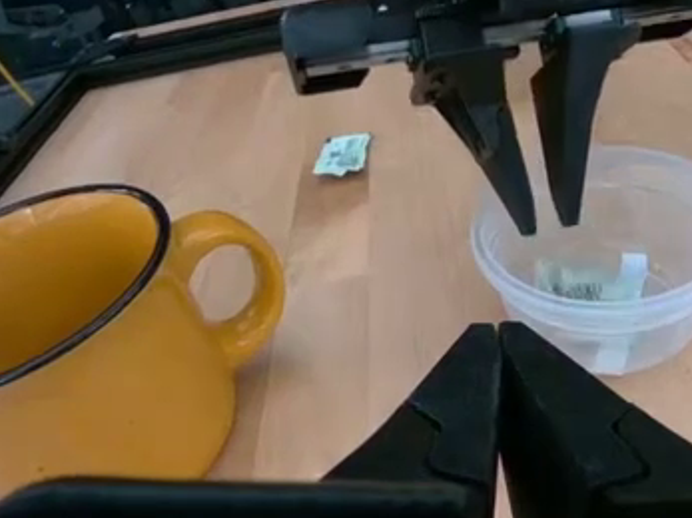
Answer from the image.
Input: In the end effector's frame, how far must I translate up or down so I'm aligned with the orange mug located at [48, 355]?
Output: 4.0 cm down
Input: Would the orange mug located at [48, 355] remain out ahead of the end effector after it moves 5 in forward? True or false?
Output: false
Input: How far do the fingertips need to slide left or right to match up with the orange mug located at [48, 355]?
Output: 11.8 cm to the left
